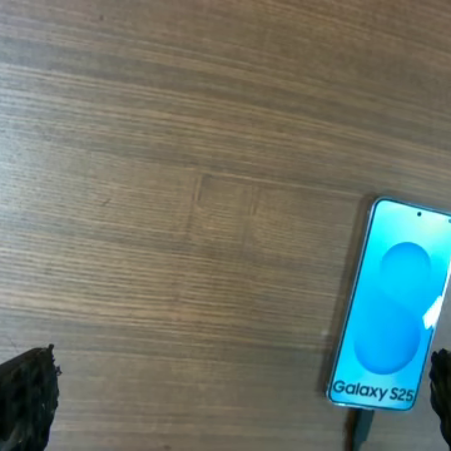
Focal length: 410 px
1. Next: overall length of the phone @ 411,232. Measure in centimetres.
14.4 centimetres
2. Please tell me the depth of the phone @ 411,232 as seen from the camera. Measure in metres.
0.279 metres
